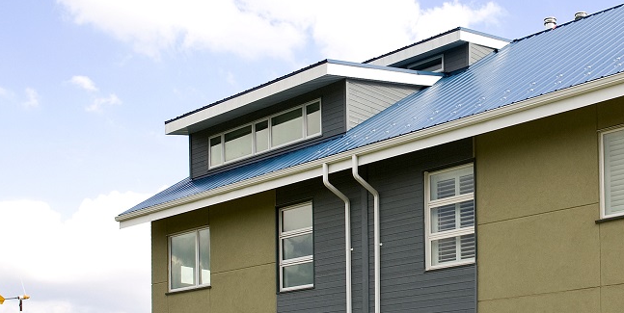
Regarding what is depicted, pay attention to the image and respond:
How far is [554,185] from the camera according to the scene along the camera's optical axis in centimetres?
1586

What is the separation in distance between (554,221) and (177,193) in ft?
32.8

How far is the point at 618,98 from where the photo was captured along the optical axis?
49.8 feet

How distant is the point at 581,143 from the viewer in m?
15.6

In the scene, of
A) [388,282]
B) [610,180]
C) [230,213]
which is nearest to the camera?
[610,180]

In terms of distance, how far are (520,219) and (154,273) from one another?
10393 millimetres

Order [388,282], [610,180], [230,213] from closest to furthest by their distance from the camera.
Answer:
1. [610,180]
2. [388,282]
3. [230,213]

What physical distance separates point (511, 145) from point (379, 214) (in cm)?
302

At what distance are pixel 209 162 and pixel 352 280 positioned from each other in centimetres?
645

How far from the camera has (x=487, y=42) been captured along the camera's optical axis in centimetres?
2241

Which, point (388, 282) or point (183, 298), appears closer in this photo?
point (388, 282)

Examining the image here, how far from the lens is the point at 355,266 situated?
19.0 m

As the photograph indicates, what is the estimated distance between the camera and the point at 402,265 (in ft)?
59.2

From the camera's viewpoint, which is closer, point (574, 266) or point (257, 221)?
point (574, 266)

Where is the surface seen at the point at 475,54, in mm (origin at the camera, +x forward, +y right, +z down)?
(22298, 3358, -2103)

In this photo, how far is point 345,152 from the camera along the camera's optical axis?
18365 mm

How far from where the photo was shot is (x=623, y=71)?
14193 mm

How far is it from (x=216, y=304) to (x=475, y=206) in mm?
7185

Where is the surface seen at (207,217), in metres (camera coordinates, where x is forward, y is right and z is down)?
(22.82, -2.12, 1.26)

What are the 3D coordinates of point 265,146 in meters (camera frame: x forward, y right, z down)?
(22.80, -0.94, -0.19)

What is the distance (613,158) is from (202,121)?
427 inches

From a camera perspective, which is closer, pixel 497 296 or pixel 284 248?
pixel 497 296

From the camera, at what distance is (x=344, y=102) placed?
2092 cm
